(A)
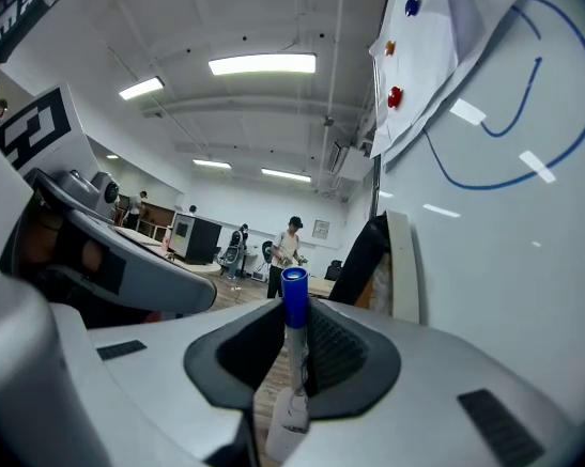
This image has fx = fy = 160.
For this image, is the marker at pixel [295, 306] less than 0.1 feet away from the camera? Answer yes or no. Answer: no
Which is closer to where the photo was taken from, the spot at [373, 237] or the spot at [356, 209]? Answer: That's the spot at [373, 237].
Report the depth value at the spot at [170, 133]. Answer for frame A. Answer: Depth: 11.1 feet.
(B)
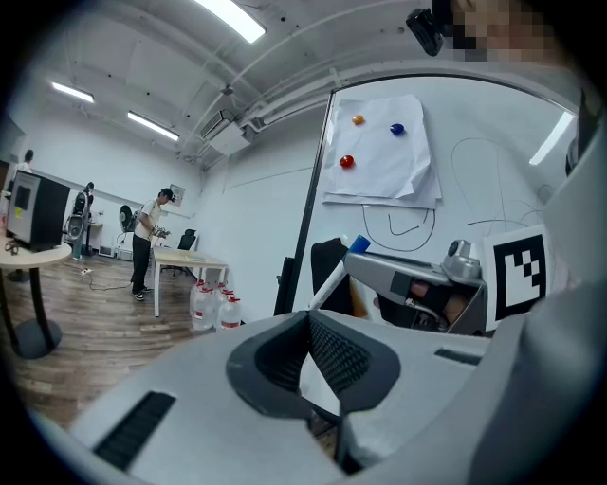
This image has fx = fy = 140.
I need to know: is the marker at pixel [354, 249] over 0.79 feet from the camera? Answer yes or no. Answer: no
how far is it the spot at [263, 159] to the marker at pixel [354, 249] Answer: About 7.9 feet, straight-line.
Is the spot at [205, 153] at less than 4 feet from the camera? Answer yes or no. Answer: no
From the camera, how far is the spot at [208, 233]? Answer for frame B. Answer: 8.7 feet or so.
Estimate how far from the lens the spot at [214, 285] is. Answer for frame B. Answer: I'd say 6.0 feet.
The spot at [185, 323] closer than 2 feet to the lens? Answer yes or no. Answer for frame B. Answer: no
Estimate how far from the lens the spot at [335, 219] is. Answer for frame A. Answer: Close to 15.2 feet.
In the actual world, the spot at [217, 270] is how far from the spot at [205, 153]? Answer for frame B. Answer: They're about 10.4 feet apart.
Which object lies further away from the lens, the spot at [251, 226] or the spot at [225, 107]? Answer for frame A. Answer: Probably the spot at [251, 226].
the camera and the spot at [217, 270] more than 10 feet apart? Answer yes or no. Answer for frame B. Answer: no
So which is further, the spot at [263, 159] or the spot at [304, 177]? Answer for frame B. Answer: The spot at [263, 159], it's more distant.
